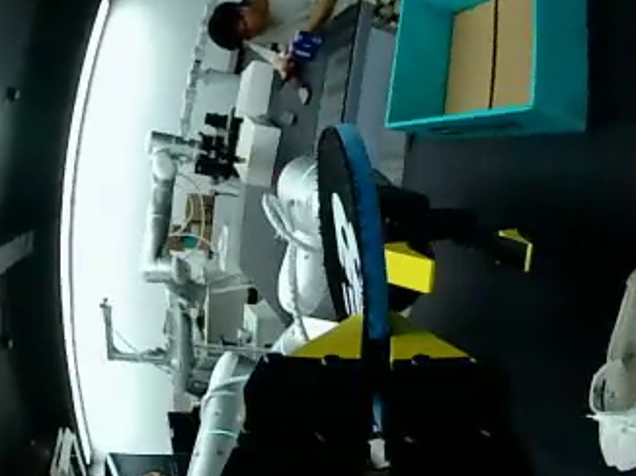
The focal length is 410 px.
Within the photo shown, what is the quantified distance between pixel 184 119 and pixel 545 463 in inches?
153.47

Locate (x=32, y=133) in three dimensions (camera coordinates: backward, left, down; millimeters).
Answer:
(-3829, 3389, -997)

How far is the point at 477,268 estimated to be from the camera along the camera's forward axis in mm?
713

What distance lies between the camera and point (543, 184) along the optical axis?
1.880 ft

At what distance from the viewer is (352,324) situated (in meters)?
0.112

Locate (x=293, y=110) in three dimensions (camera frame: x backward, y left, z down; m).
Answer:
(-1.844, 0.122, -0.588)

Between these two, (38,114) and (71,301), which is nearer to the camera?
(38,114)

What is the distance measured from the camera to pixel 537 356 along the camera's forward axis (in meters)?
0.569

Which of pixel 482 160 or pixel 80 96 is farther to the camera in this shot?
pixel 80 96

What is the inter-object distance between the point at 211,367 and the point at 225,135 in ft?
7.901

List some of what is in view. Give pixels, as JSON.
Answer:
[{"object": "insole", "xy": [352, 223]}]

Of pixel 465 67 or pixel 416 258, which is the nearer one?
pixel 416 258

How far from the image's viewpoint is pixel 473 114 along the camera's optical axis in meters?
0.539

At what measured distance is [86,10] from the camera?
3.673m

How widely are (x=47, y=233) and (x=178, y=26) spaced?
2.858m

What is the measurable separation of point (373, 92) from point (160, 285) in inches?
156.71

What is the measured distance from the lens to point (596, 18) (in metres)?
0.450

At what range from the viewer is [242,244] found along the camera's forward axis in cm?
266.9
